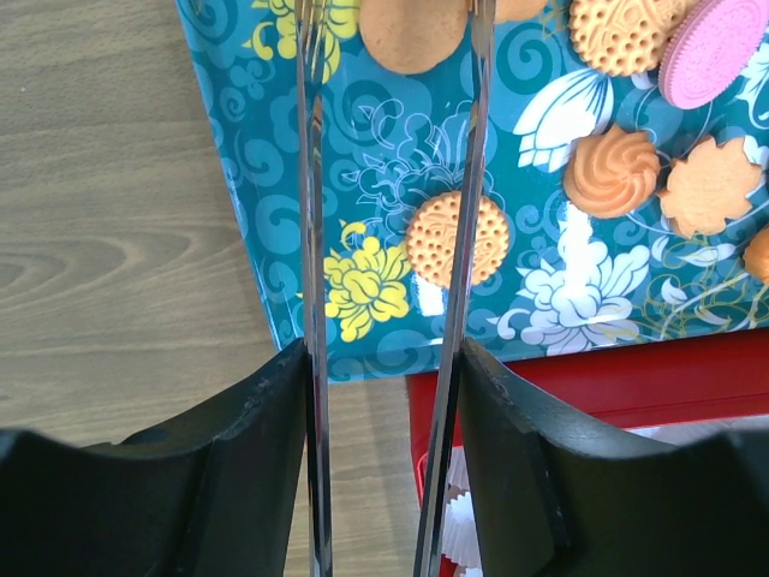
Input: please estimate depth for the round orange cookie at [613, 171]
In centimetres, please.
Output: 20.3 centimetres
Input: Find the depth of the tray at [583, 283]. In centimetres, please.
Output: 23.9 centimetres
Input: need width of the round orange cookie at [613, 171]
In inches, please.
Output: 1.5 inches
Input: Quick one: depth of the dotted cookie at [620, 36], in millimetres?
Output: 182 millimetres
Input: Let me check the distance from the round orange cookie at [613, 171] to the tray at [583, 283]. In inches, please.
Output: 2.4 inches
